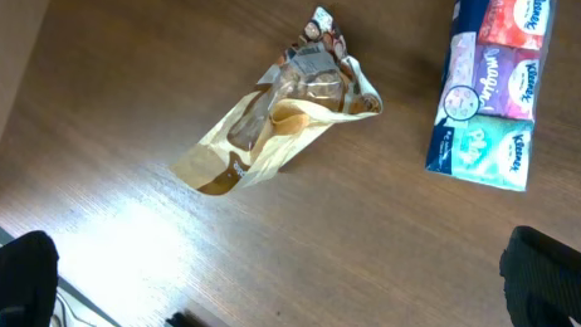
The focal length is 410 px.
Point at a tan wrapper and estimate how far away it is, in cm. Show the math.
Position in the image: (316, 93)
Edge pixels: (225, 193), (351, 57)
Size in pixels = √((351 - 225)² + (193 - 57)²) = 185 px
Physical size ≈ 16.8 cm
Depth = focal length · physical size / size in pixels = 410 · 16.8 / 185 = 37.2 cm
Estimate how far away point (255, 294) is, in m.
0.428
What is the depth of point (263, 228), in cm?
42.8
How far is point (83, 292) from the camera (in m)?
0.506
